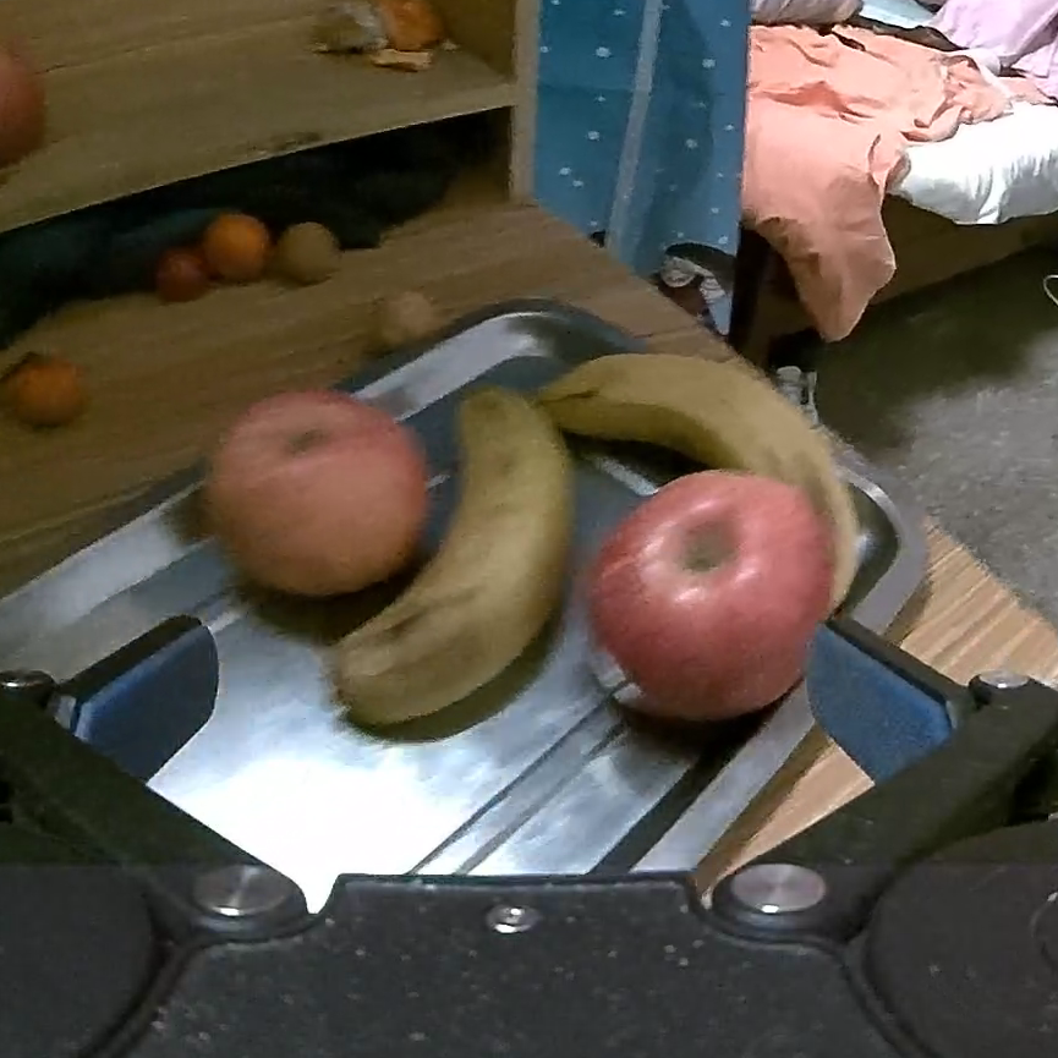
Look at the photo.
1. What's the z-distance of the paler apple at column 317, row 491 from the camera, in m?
0.256 m, roughly.
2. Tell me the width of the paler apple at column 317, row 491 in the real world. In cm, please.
About 6.7 cm, judging by the image.
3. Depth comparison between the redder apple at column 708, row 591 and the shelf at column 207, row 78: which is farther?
The shelf is deeper.
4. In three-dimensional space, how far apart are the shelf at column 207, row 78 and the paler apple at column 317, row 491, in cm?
About 30.1 cm, straight-line.
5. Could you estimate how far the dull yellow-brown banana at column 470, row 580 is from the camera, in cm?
Close to 25.4 cm.
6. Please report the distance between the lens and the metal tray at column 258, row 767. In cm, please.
The depth is 23.8 cm.
